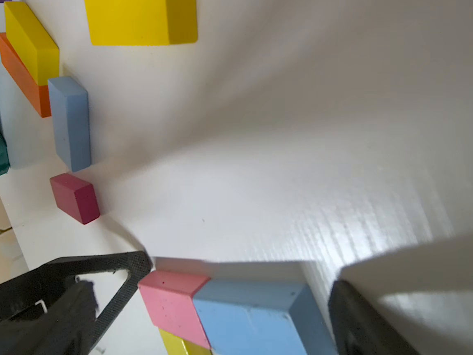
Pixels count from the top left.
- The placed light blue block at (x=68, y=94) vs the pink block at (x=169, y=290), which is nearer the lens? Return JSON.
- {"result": "pink block"}
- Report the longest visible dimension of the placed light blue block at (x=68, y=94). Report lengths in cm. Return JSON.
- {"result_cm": 6.0}
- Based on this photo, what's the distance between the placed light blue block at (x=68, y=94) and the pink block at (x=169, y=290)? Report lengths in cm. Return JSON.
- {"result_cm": 12.2}
